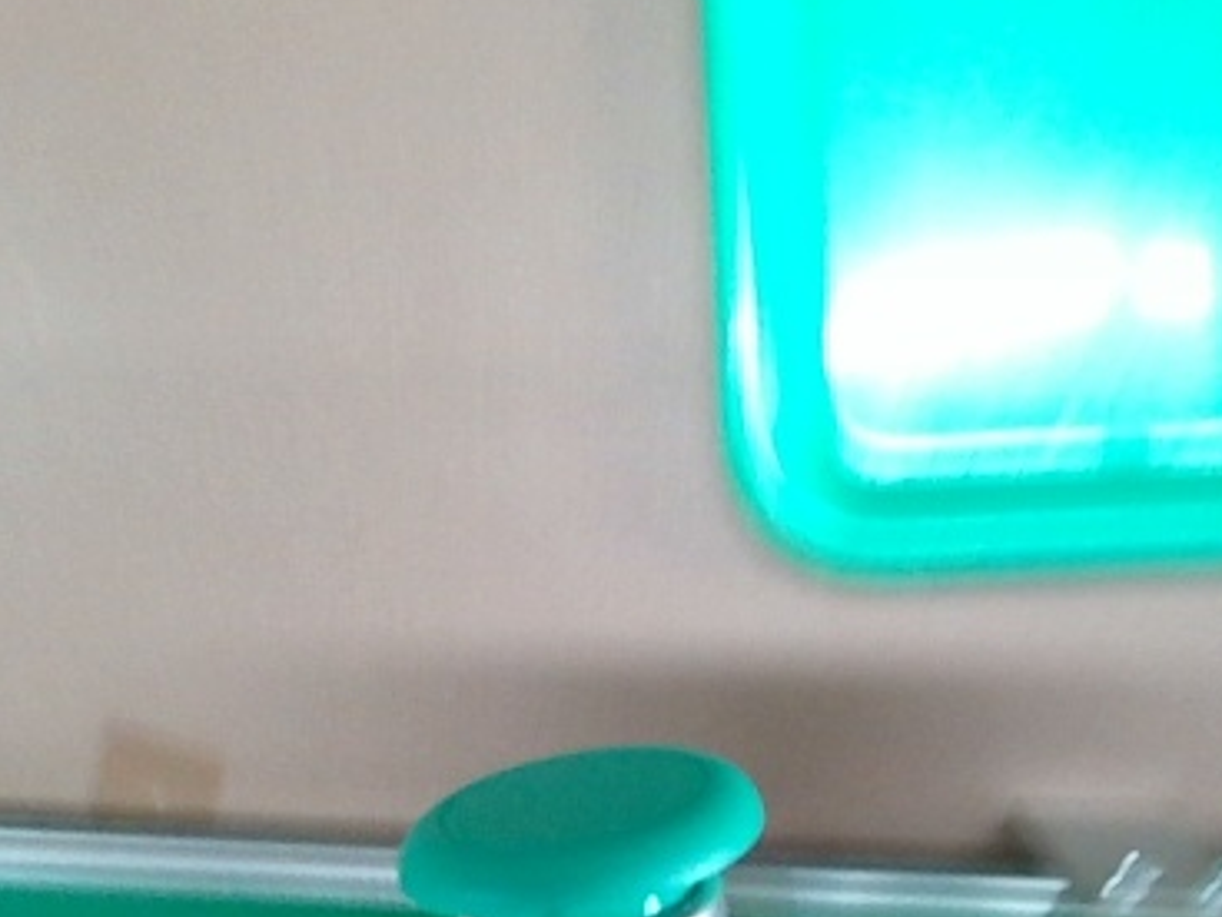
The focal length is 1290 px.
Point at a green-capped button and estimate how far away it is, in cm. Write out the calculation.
Pixel: (562, 852)
Opposite edges: (403, 883), (763, 822)
Apparent size = √((763 − 403)² + (883 − 822)²) = 365 px
True size ≈ 3.9 cm
Distance from the camera = focal length × true size / apparent size = 1290 × 3.9 / 365 = 13.8 cm
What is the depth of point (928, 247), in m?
0.263
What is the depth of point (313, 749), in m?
0.283
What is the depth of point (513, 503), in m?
0.275
